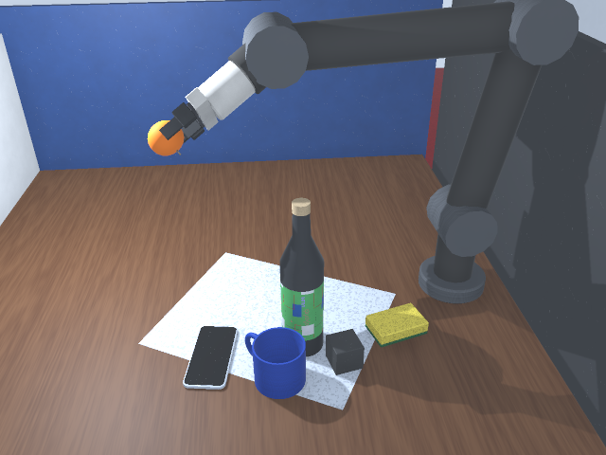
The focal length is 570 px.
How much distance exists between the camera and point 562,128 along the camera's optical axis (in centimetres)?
102.5

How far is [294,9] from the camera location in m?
1.528

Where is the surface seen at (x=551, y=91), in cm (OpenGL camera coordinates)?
(46.4, 25.3, -105.8)

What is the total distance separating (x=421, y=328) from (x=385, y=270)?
0.709ft

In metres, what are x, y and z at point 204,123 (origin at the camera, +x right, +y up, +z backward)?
(-0.173, 0.181, -0.991)

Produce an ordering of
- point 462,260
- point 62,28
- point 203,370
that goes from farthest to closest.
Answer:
point 62,28
point 462,260
point 203,370

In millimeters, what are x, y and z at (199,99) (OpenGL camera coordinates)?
(-164, 203, -896)

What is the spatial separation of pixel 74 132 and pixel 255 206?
0.601m

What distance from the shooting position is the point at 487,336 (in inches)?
42.38

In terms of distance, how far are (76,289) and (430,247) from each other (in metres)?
0.797

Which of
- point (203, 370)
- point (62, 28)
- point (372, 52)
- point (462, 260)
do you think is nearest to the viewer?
point (372, 52)

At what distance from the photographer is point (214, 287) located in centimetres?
121.1

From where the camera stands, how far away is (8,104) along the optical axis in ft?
4.975

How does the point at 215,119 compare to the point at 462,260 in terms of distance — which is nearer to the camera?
the point at 215,119

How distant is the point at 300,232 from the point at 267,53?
29.6 centimetres

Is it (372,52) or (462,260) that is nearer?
(372,52)

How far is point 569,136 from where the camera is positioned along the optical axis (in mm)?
1004

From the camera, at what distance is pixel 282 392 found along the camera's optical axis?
943 mm

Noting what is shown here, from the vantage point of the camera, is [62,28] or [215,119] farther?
[62,28]

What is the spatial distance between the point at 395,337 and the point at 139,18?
1.072m

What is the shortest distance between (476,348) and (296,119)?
907 mm

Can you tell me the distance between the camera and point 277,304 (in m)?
1.161

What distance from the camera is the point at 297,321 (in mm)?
989
